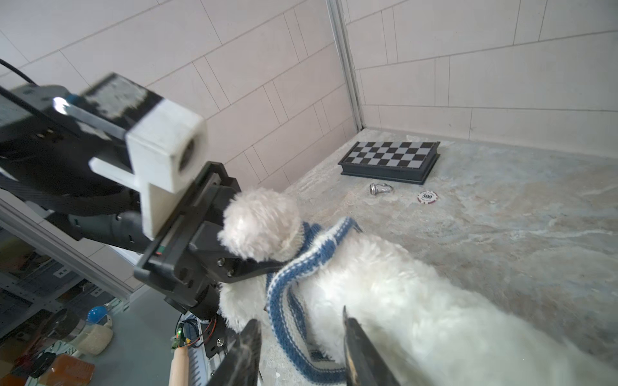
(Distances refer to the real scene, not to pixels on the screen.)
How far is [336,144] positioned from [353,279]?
84.9cm

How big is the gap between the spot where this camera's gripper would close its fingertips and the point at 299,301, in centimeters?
3.5

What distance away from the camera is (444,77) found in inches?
22.47

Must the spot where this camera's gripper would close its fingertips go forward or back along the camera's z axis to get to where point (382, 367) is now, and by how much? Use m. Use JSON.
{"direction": "back", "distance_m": 0.029}

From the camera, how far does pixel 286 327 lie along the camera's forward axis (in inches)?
4.78

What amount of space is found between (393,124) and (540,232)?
0.53 m

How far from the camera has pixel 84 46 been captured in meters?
0.49

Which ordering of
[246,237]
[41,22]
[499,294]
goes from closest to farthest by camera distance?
[246,237]
[499,294]
[41,22]

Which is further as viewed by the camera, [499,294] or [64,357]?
[64,357]

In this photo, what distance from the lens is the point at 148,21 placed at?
1.714ft

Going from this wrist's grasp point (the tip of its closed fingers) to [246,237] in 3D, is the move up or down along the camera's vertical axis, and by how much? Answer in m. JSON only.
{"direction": "up", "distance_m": 0.035}

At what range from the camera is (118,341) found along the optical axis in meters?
0.56

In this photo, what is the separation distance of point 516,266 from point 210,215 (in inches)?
17.85

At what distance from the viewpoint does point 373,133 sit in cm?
80.2

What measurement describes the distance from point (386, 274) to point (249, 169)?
0.71 metres

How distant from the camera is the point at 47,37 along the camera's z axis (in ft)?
1.50

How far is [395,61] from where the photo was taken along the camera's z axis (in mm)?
651

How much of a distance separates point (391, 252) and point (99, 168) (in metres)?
0.15

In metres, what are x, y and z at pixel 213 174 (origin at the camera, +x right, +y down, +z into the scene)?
(-0.072, -0.027, 0.185)

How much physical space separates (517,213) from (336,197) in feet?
1.23

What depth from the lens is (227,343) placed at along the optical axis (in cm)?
43.6

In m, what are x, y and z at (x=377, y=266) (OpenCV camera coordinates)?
(0.041, 0.028, 0.112)

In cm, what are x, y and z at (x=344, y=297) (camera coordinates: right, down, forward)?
(2.4, 4.3, 11.2)

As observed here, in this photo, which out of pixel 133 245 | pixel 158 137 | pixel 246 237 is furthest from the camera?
pixel 133 245

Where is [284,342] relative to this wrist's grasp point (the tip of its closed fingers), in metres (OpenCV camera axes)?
(-0.006, 0.019, 0.026)

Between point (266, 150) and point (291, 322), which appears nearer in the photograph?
point (291, 322)
